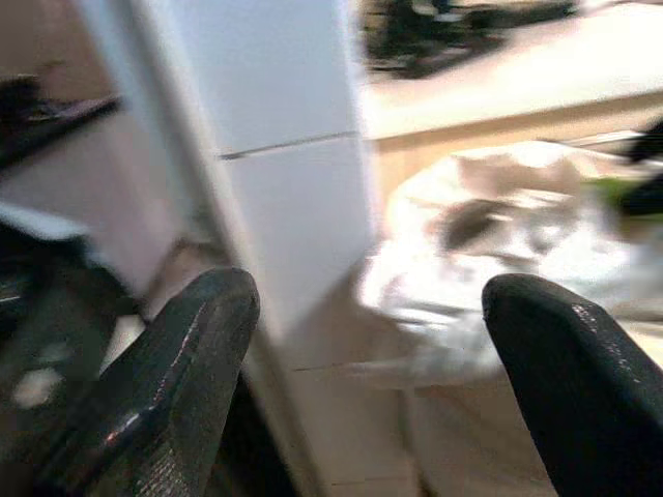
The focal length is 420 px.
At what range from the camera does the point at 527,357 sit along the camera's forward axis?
0.08m

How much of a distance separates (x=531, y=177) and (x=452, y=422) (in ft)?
0.85

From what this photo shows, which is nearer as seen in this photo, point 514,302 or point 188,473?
point 188,473

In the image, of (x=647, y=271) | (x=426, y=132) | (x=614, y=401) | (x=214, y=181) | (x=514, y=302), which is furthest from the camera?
(x=426, y=132)

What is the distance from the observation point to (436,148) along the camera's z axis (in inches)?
22.83

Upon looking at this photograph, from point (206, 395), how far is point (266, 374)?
0.43 meters

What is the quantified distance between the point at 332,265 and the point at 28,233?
0.802 feet

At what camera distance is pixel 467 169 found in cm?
50.8

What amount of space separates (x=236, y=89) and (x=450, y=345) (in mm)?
241

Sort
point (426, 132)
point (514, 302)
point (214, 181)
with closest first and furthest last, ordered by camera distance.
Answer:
point (514, 302)
point (214, 181)
point (426, 132)

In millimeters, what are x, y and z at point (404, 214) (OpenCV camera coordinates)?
(72, -34, 429)

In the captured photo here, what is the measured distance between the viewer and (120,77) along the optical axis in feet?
0.95

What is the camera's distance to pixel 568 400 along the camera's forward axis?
0.230 feet

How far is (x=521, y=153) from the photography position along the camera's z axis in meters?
0.45

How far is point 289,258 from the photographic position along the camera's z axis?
40.9 centimetres

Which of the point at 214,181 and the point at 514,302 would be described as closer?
the point at 514,302

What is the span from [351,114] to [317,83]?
36 millimetres

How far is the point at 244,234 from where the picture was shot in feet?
1.28

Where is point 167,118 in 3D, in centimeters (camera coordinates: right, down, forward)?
(-12.3, -9.6, 30.9)

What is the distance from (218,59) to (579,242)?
0.29 metres

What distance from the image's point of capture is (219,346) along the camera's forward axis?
0.08 m

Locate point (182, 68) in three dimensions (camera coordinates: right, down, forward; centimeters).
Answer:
(-10.9, -13.0, 30.1)
